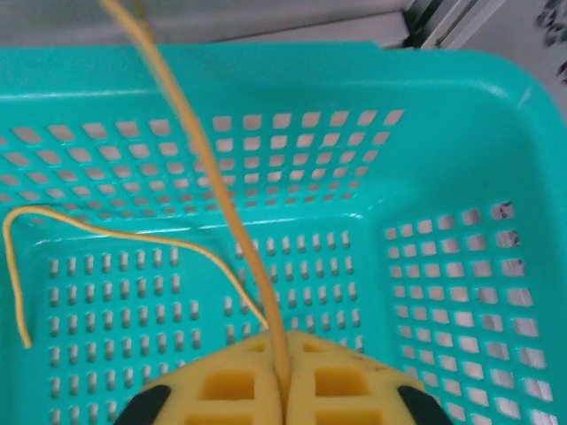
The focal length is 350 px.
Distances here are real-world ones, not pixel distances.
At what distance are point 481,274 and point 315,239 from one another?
8.9cm

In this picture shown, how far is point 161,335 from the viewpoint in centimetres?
18.8

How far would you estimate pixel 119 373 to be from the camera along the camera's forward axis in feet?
0.591

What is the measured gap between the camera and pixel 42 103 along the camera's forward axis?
0.341 feet

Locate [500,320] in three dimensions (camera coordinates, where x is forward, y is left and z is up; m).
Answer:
(0.141, -0.088, -0.042)

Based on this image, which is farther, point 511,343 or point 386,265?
point 386,265

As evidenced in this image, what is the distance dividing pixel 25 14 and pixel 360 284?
237 millimetres

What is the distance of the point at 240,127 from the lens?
0.127 metres

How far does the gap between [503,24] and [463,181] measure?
0.516 feet

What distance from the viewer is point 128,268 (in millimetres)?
189

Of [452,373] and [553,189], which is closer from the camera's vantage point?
[553,189]

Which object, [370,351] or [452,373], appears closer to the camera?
[452,373]

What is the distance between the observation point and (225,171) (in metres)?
0.156

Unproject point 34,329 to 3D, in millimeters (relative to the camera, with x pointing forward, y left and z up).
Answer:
(177, 128, -58)

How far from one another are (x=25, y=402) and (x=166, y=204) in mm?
120

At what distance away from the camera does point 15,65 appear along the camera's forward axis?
0.335ft

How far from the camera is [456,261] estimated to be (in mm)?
154

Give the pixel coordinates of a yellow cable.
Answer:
[199,150]
